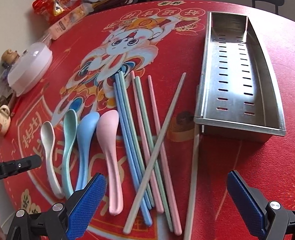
Measured in 3D, the distance from the chopsticks seen at 140,126 to pixel 153,203 is 97 mm.
Seen from the camera, the steel tray seen at 239,116 lies at a depth of 169 mm.
A string stretched from pixel 280,139 to the steel tray seen at 239,116 would measure 63 mm.
As the crow flies, pixel 164,199 to pixel 193,169 is 46 mm.
